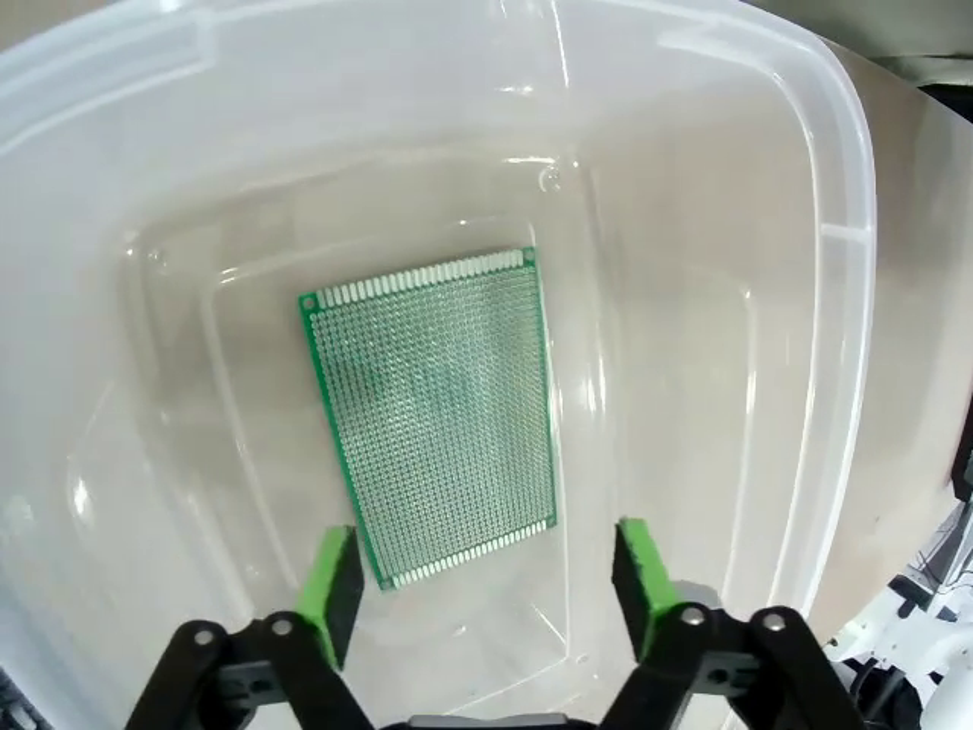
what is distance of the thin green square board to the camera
18.2 cm
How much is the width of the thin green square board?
8.1 cm
